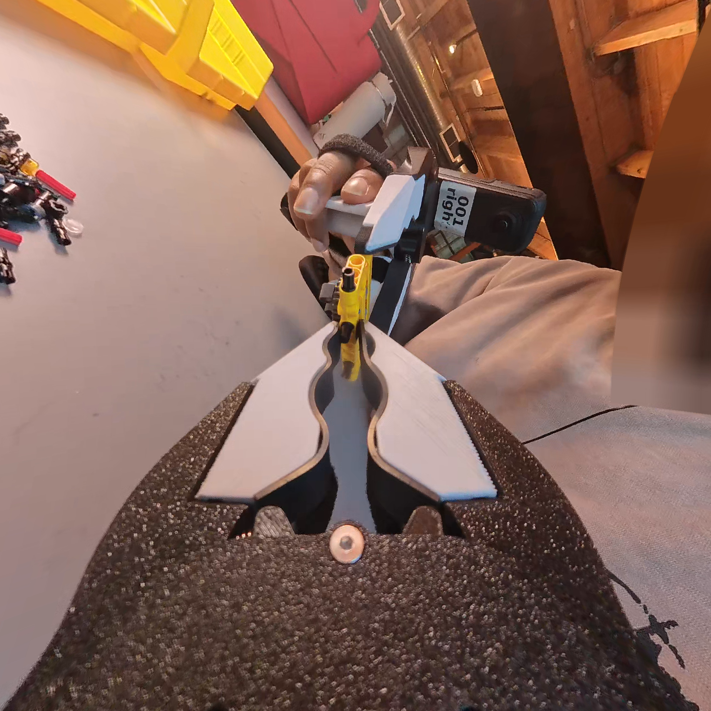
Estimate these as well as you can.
**distance from camera to pixel (377, 228)? [cm] Just the number.**
13.7

**distance from camera to pixel (704, 684)? [cm] Just the number.**
14.8

**distance from camera to pixel (670, 705)? [cm] Just the number.**
4.0

**distance from camera to pixel (128, 328)? [cm] Just the number.**
15.2

**distance from camera to pixel (364, 365)? [cm] Just the number.**
11.5

**distance from camera to pixel (392, 45)? [cm] Just the number.**
498.1

**So how far is pixel (364, 365) from pixel (377, 228)? [cm] Just the number.**
6.6

